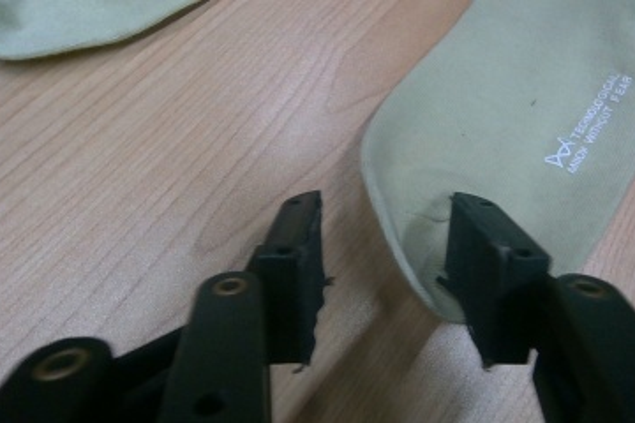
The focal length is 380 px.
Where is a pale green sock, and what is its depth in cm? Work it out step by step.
Pixel: (515, 122)
Edges: (418, 64), (626, 183)
Size in pixels = sqrt((626 - 418)^2 + (183 - 64)^2) = 240 px
Physical size ≈ 8.0 cm
Distance = focal length * physical size / size in pixels = 380 * 8.0 / 240 = 12.7 cm
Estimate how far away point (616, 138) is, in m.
0.129
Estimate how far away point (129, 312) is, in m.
0.102
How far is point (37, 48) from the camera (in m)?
0.124
